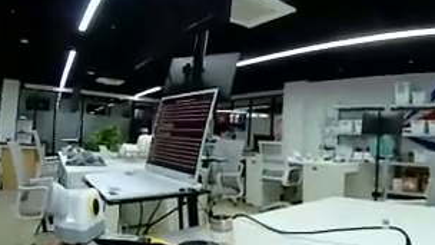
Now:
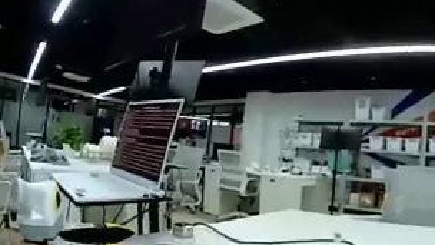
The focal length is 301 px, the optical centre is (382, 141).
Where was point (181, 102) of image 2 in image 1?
[214, 93]
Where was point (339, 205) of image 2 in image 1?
[383, 191]
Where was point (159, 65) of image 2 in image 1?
[191, 60]
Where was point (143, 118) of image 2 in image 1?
[177, 111]
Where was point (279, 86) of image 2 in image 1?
[317, 75]
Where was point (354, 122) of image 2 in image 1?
[394, 107]
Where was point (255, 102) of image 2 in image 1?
[293, 92]
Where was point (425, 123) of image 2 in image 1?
out of view
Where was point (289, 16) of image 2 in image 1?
[322, 4]
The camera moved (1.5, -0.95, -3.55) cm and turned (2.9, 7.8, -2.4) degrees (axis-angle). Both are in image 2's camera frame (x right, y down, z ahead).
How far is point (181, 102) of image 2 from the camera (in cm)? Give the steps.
In image 1: (214, 93)
Lens distortion: too large to triangulate
Depth by eye ~ 64.6 cm
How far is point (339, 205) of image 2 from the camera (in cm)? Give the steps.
In image 1: (383, 191)
Lens distortion: small
Corrected for the turn = (383, 191) rotated by (-2.9, -7.8, 2.4) degrees = (339, 206)
Shift in y = 206 - 205 = 1 px, too small to triangulate
Depth by eye ~ 508.9 cm
